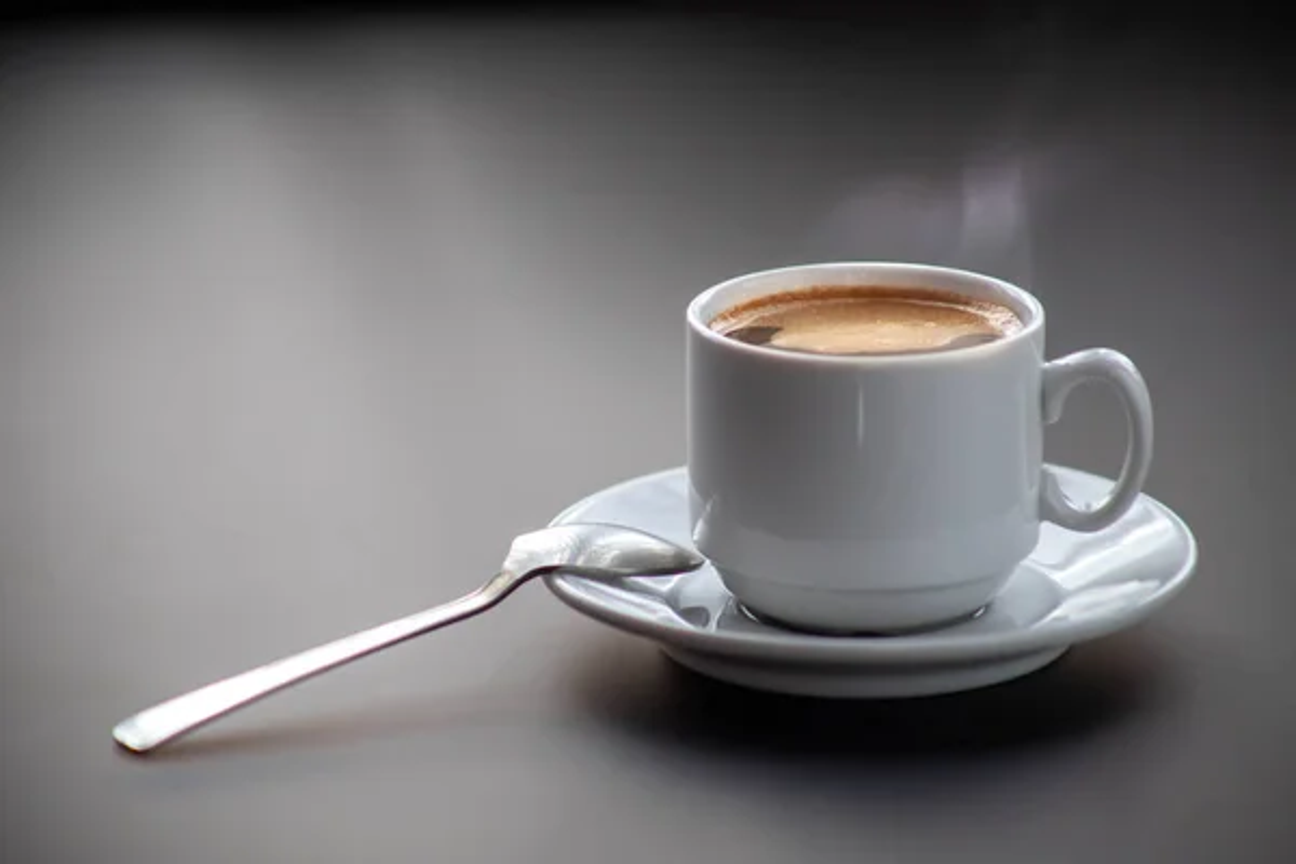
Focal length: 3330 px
Find the true width of the white coffee cup. In centimetres, please. Number only.
6.8
Need the white saucer's length. In centimetres, please. Number only.
11.9
Could you tell me how far apart the metal spoon near [519, 569] and the white coffee cup near [886, 459] really are in centimetres? Number only.
7.7
Find the depth of the white saucer. In centimetres, please. Number only.
60.4
